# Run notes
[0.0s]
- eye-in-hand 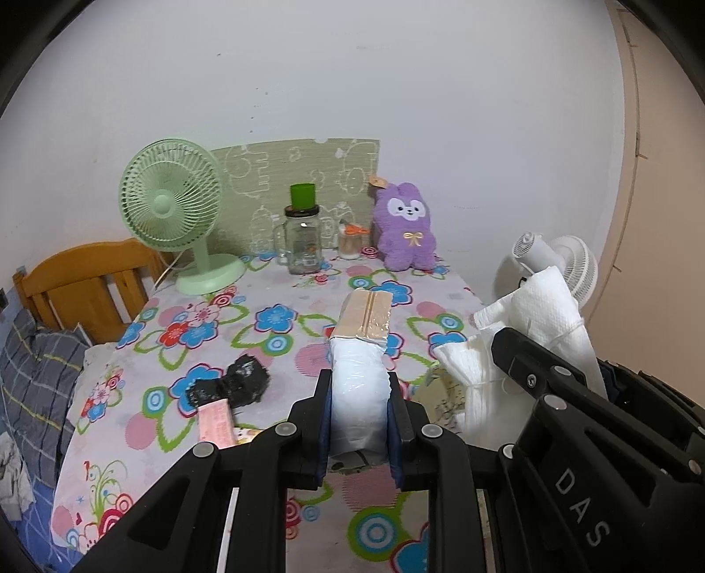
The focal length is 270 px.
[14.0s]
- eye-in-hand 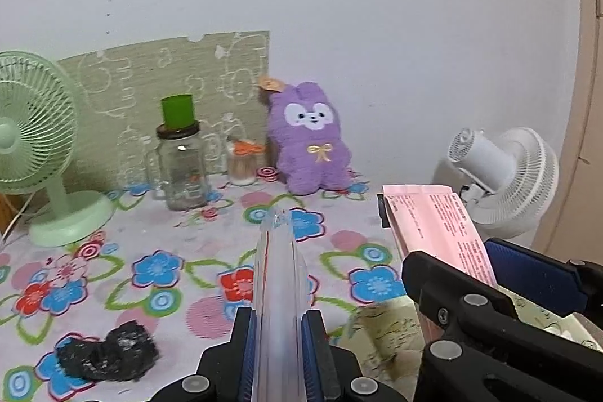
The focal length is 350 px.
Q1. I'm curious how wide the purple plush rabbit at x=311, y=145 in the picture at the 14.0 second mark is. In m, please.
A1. Approx. 0.122 meters.

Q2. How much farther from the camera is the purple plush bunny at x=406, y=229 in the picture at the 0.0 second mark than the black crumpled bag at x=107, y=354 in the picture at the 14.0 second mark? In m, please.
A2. 0.275 meters.

